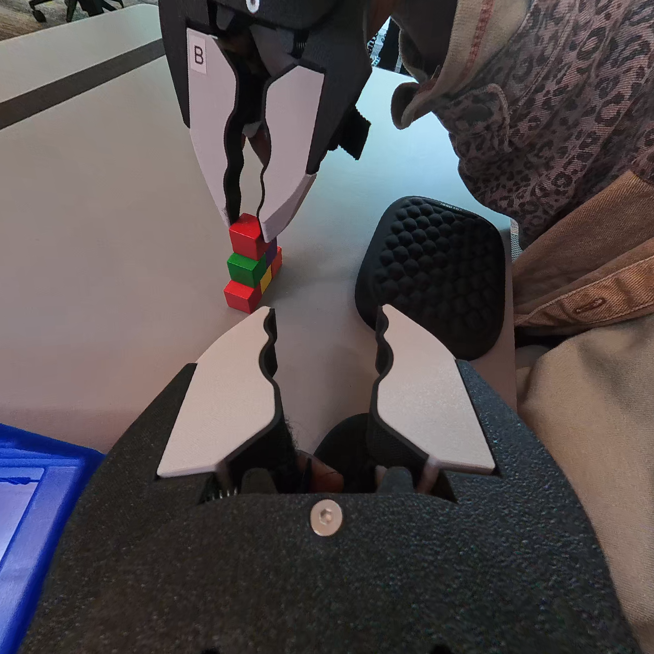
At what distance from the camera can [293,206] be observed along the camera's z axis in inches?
6.33

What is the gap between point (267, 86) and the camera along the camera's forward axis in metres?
0.128

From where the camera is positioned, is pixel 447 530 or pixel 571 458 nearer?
pixel 447 530

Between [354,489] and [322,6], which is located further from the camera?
[354,489]

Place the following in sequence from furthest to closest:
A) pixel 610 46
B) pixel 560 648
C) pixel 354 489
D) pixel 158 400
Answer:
pixel 610 46, pixel 354 489, pixel 158 400, pixel 560 648

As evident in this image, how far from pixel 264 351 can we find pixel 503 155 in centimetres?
25.9

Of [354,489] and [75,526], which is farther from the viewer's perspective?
[354,489]

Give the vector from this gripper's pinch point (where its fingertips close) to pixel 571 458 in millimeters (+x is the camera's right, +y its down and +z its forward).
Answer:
(155, 92, 29)

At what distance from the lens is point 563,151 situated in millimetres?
207

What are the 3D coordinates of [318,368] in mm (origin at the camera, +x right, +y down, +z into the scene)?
(-6, 30, 200)

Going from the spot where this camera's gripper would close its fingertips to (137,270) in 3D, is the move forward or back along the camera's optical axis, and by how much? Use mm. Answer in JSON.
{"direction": "forward", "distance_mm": 80}

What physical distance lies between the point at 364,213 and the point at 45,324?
0.288m

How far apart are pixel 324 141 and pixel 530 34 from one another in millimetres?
149

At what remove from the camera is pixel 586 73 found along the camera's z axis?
0.173 meters

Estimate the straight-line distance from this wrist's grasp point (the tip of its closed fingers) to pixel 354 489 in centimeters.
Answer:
9.8

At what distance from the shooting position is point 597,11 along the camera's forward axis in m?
0.158

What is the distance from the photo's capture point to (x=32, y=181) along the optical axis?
0.262m

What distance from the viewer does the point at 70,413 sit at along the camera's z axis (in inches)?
6.52

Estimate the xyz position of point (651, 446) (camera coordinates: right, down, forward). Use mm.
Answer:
(183, 68, 155)

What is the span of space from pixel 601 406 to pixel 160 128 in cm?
50.6

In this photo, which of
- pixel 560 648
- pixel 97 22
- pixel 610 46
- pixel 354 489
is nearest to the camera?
pixel 560 648

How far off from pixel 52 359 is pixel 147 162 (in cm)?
23.2

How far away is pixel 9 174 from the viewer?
263mm

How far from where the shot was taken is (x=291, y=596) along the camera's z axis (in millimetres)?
41

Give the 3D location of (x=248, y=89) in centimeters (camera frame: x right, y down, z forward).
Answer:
(-4.0, -12.2, 14.0)

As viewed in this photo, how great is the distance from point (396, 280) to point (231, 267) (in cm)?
13.1

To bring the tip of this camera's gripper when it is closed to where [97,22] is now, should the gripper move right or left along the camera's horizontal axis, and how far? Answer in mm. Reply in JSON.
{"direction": "left", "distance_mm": 402}
